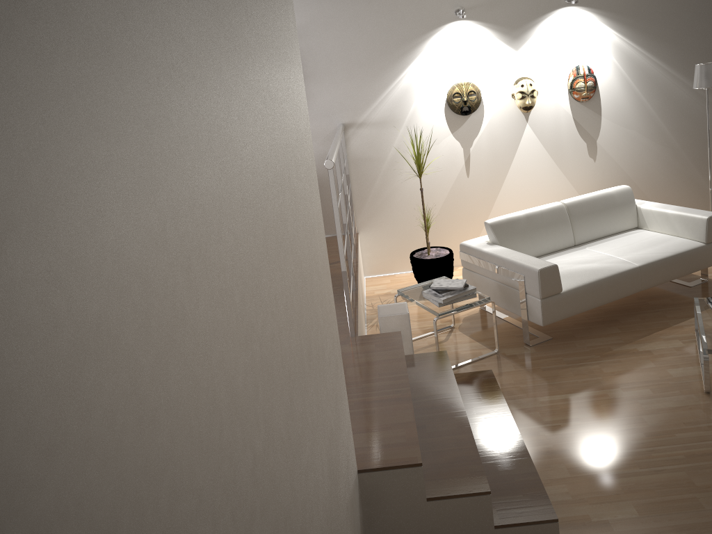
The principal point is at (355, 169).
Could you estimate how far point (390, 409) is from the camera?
272 cm

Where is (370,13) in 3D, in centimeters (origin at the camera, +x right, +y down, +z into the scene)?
(13, -140, 547)

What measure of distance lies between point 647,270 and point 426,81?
2.43 metres

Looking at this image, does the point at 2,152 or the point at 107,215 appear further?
the point at 107,215

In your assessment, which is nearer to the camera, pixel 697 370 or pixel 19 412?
pixel 19 412

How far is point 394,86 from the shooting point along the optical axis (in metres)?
5.57

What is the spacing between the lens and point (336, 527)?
150 centimetres

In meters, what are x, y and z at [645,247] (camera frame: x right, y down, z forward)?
(2.16, 0.58, 4.55)

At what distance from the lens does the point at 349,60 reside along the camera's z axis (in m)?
5.54

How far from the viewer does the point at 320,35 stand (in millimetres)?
5508

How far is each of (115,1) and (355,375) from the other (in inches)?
112

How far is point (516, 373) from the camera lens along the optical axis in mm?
3775

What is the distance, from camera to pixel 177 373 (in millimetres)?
544

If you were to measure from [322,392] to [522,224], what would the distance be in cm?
334

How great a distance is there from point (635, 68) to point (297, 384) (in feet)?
17.3

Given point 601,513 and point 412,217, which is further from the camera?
point 412,217

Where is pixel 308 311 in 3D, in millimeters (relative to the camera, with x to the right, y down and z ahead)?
(-116, 345, 1478)

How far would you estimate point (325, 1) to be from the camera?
5456 mm

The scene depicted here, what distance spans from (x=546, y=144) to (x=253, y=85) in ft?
16.2

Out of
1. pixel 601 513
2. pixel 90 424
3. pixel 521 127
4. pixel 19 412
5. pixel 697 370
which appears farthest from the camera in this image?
pixel 521 127

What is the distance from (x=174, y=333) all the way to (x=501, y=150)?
5.34 m

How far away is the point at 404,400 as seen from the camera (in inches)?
110

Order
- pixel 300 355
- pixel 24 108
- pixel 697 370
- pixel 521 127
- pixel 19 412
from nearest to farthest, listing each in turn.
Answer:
pixel 19 412 < pixel 24 108 < pixel 300 355 < pixel 697 370 < pixel 521 127
